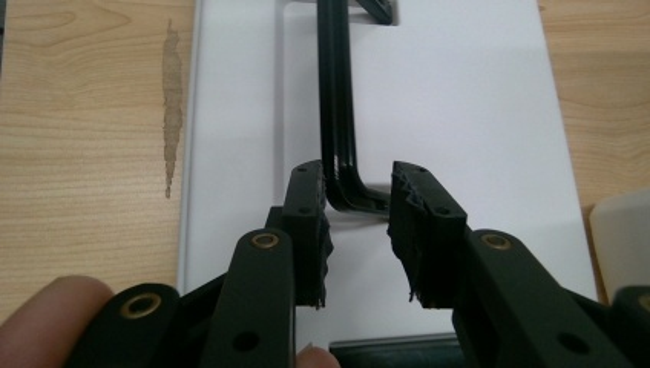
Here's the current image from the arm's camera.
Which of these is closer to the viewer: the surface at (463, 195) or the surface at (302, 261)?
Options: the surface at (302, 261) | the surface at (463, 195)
the surface at (302, 261)
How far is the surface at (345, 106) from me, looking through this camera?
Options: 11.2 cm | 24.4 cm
11.2 cm
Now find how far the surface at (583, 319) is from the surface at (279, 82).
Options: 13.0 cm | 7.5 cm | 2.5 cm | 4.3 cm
13.0 cm
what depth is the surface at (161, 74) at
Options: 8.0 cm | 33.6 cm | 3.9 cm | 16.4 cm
16.4 cm
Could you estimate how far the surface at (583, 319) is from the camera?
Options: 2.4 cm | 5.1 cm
5.1 cm
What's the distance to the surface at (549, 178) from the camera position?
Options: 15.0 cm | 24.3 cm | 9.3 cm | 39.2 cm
15.0 cm
